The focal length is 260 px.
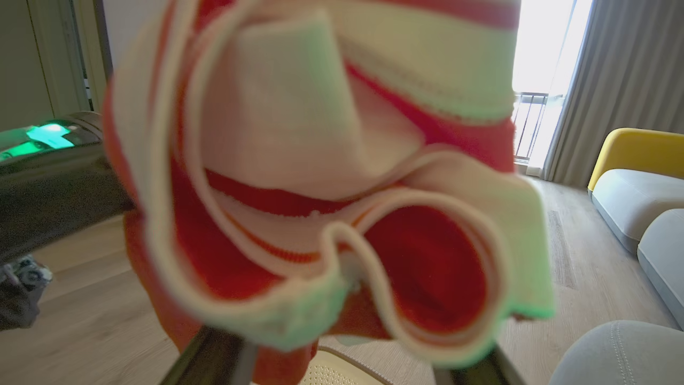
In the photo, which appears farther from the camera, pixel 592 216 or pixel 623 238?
pixel 592 216

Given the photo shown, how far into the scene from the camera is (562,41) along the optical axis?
2511mm

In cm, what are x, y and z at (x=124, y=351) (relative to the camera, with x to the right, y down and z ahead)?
(-54.7, 40.2, 64.4)

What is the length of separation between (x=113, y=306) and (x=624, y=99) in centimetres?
374.7

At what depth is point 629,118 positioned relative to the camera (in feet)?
7.42

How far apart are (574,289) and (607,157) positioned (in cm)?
157.9

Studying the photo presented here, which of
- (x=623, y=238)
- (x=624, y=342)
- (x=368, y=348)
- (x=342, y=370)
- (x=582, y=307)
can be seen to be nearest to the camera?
(x=624, y=342)

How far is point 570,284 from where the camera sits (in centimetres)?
102.7

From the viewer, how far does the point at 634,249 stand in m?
1.20

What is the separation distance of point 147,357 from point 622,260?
191.6 cm

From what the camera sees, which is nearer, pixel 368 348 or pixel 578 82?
pixel 368 348

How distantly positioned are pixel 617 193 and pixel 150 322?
231.0cm

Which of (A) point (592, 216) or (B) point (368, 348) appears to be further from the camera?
(A) point (592, 216)

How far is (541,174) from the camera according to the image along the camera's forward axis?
2.81m

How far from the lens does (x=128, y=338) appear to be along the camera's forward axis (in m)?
0.68

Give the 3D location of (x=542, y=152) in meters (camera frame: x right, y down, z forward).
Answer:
(2.177, -0.428, 2.817)

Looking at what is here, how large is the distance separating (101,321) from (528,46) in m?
3.75

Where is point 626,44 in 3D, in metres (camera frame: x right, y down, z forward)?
(2.473, -1.286, 2.144)

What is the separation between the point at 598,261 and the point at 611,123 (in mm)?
1967

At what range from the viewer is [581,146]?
252.9 cm

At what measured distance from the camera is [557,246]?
1.31 metres

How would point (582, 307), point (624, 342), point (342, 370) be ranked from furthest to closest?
point (582, 307), point (342, 370), point (624, 342)

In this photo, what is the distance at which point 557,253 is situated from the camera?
1.25 metres
